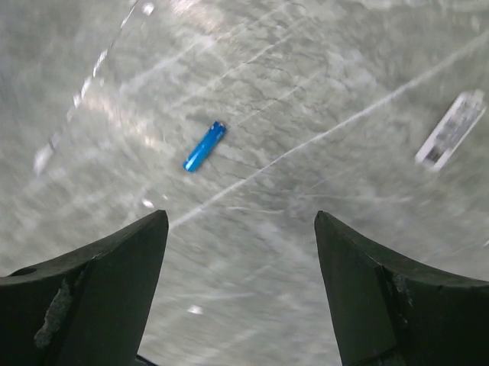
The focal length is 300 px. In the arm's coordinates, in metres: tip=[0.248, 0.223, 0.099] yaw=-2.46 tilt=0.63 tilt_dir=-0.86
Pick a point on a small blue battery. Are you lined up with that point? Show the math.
Small blue battery: pixel (218, 130)
Going straight down, the gripper lands at: (246, 177)
Offset right in the picture ≈ -0.020 m
Offset up in the picture ≈ 0.037 m
Picture right, in the arm's axes = (cos(yaw), sin(yaw)) = (cos(-2.46), sin(-2.46)) = (-0.777, -0.630)
Picture up, in the arm's axes = (-sin(yaw), cos(yaw)) = (0.630, -0.777)
Move = offset right * picture right + offset up * picture up = -0.020 * (-0.777, -0.630) + 0.037 * (0.630, -0.777) = (0.039, -0.016) m
Goal = tip + move = (0.248, 0.223) + (0.039, -0.016) = (0.287, 0.207) m
Length of the move = sqrt(0.039^2 + (-0.016)^2) = 0.042 m
Lined up (within 0.02 m)? 0.042 >= 0.02, so no
